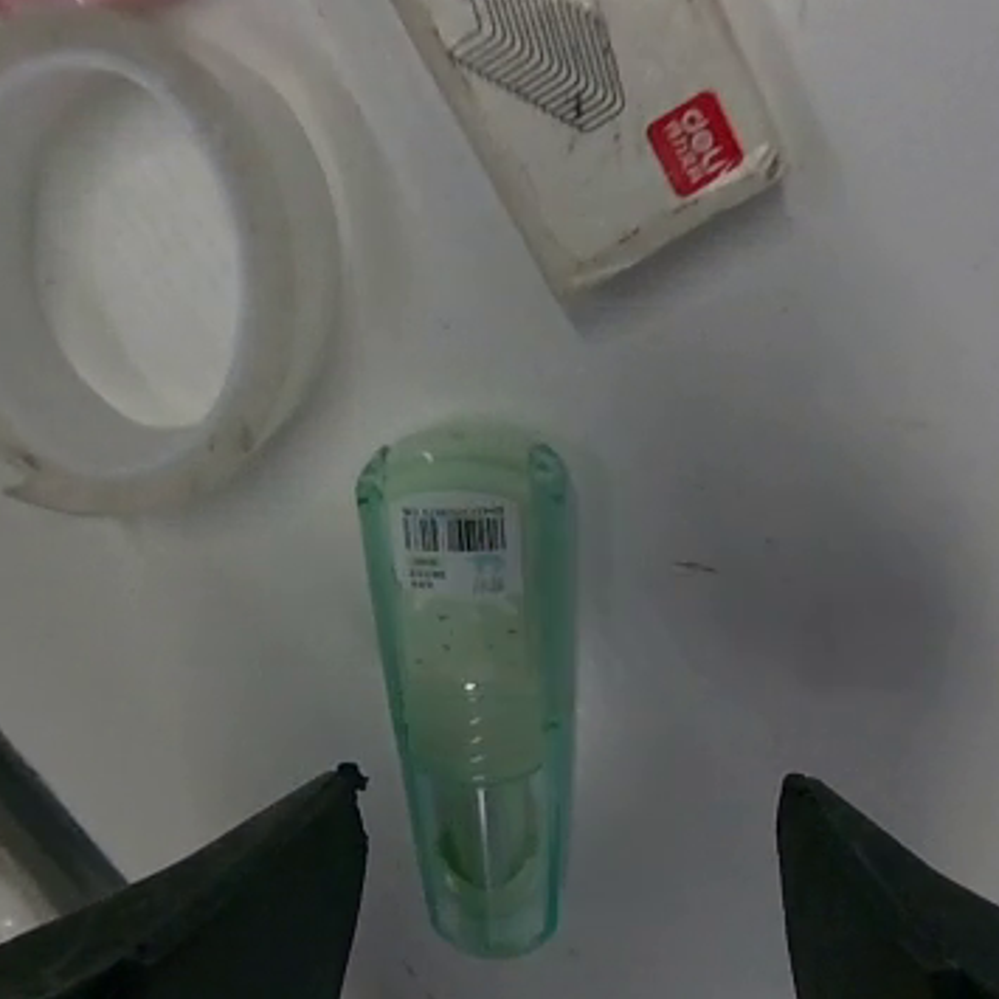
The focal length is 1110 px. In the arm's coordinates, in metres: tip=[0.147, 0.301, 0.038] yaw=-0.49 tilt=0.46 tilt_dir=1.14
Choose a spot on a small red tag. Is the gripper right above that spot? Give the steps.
Small red tag: at (704, 139)
Going straight down, the gripper lands at: (575, 740)
Offset right in the picture ≈ 0.016 m
Offset up in the picture ≈ 0.080 m
Picture right, in the arm's axes = (cos(yaw), sin(yaw)) = (cos(-0.49), sin(-0.49)) = (0.882, -0.471)
Picture up, in the arm's axes = (-sin(yaw), cos(yaw)) = (0.471, 0.882)
Move = offset right * picture right + offset up * picture up = 0.016 * (0.882, -0.471) + 0.080 * (0.471, 0.882) = (0.052, 0.063) m
Goal = tip + move = (0.147, 0.301) + (0.052, 0.063) = (0.199, 0.364) m
Distance to move = sqrt(0.052^2 + 0.063^2) = 0.082 m
Lined up (within 0.02 m)? 0.082 >= 0.02, so no
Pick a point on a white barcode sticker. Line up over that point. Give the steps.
White barcode sticker: at (460, 541)
Going straight down, the gripper lands at: (575, 740)
Offset right in the picture ≈ -0.014 m
Offset up in the picture ≈ 0.033 m
Picture right, in the arm's axes = (cos(yaw), sin(yaw)) = (cos(-0.49), sin(-0.49)) = (0.882, -0.471)
Picture up, in the arm's axes = (-sin(yaw), cos(yaw)) = (0.471, 0.882)
Move = offset right * picture right + offset up * picture up = -0.014 * (0.882, -0.471) + 0.033 * (0.471, 0.882) = (0.003, 0.036) m
Goal = tip + move = (0.147, 0.301) + (0.003, 0.036) = (0.150, 0.337) m
Distance to move = sqrt(0.003^2 + 0.036^2) = 0.036 m
Lined up to begin with (within 0.02 m)? 0.036 >= 0.02, so no
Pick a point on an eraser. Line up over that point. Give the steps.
Eraser: at (600, 119)
Going straight down, the gripper lands at: (575, 740)
Offset right in the picture ≈ 0.005 m
Offset up in the picture ≈ 0.083 m
Picture right, in the arm's axes = (cos(yaw), sin(yaw)) = (cos(-0.49), sin(-0.49)) = (0.882, -0.471)
Picture up, in the arm's axes = (-sin(yaw), cos(yaw)) = (0.471, 0.882)
Move = offset right * picture right + offset up * picture up = 0.005 * (0.882, -0.471) + 0.083 * (0.471, 0.882) = (0.044, 0.071) m
Goal = tip + move = (0.147, 0.301) + (0.044, 0.071) = (0.191, 0.372) m
Distance to move = sqrt(0.044^2 + 0.071^2) = 0.084 m
Lined up to begin with (within 0.02 m)? 0.084 >= 0.02, so no
